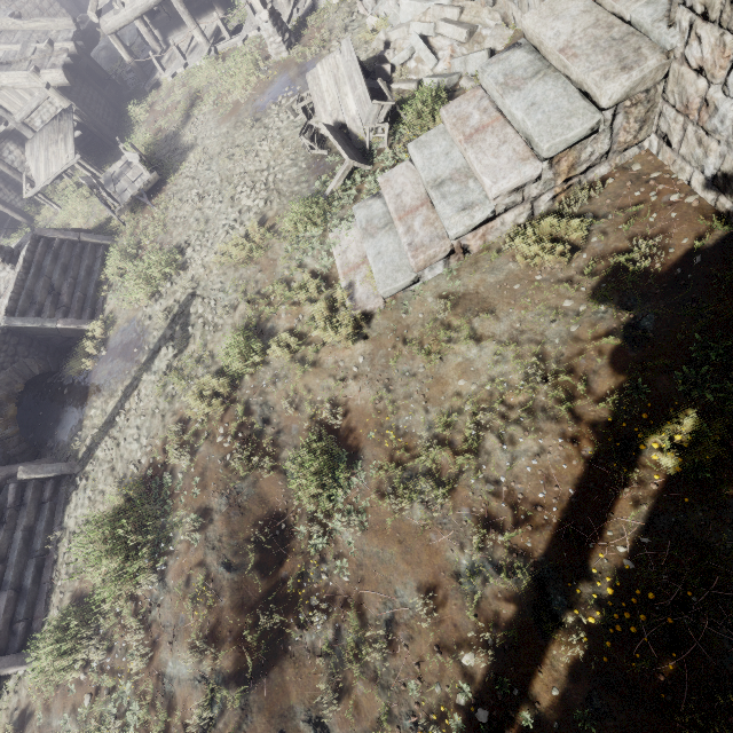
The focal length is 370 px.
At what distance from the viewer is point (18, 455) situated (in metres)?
9.22

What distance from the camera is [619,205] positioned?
17.0 feet

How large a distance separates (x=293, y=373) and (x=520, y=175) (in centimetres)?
507

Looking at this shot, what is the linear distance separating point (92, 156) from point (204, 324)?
1462 centimetres

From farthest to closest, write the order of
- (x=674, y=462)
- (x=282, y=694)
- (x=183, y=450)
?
1. (x=183, y=450)
2. (x=282, y=694)
3. (x=674, y=462)

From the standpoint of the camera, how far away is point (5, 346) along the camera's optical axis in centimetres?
987

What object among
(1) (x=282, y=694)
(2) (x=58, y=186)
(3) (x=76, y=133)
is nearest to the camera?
(1) (x=282, y=694)

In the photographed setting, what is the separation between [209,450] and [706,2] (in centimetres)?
902

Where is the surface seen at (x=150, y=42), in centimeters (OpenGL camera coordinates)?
(-1044, 1564, -1772)

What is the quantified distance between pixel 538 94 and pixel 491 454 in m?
5.11

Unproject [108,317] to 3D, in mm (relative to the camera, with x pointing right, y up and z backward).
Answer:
(-7663, 1444, -10875)

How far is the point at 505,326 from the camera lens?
5508 mm

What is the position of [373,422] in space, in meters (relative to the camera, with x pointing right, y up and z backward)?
(0.13, -0.97, -6.42)

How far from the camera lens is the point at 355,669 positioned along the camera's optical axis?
16.3 feet

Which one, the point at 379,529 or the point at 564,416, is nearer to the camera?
the point at 564,416

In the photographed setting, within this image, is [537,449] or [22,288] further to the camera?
[22,288]

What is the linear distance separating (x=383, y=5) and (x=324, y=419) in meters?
11.7

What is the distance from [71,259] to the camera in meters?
12.0

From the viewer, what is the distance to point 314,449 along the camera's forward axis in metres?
6.72

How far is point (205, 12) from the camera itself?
16.1 m

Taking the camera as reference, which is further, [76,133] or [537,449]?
[76,133]

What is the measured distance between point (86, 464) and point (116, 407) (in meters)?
1.43

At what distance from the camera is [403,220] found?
652 cm
